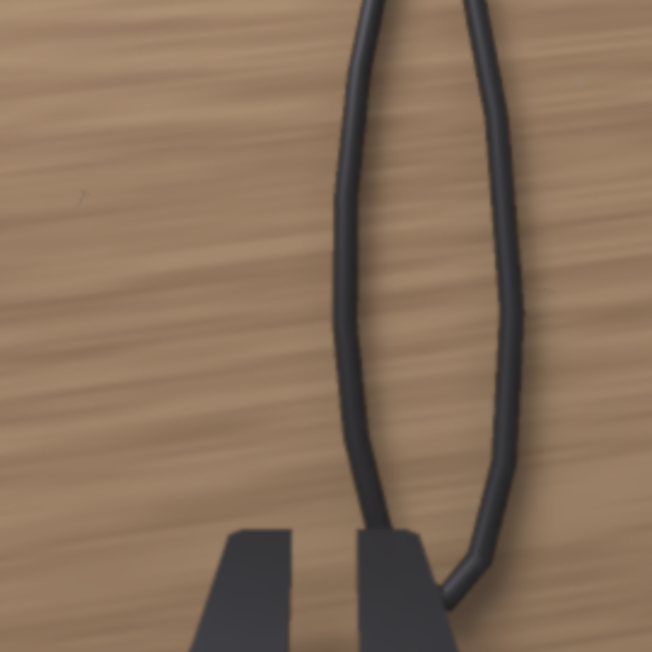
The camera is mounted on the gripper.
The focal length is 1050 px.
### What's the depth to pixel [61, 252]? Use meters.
Close to 0.136 m.

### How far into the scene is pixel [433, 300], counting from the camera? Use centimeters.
I'd say 13.7 cm.

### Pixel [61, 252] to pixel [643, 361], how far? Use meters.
That's roughly 0.077 m.

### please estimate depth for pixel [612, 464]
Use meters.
Somewhere near 0.134 m.

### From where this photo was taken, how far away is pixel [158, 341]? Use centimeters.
Depth: 13.5 cm.

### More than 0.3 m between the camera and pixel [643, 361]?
No

